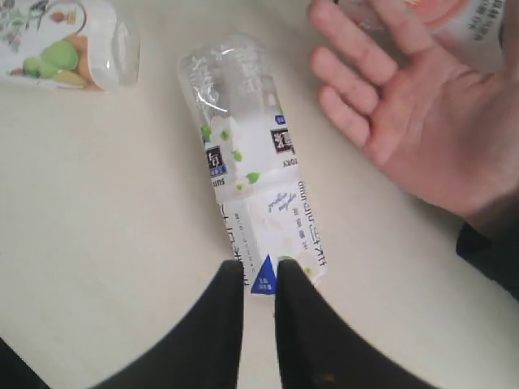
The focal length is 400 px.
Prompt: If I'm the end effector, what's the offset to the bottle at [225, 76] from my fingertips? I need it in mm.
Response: left 18, up 45, forward 159

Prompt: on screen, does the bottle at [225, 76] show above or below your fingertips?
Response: above

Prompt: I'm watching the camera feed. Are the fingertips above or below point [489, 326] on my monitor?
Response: above

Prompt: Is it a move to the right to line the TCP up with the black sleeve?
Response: yes

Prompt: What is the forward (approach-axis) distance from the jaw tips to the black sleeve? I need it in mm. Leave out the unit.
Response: 91

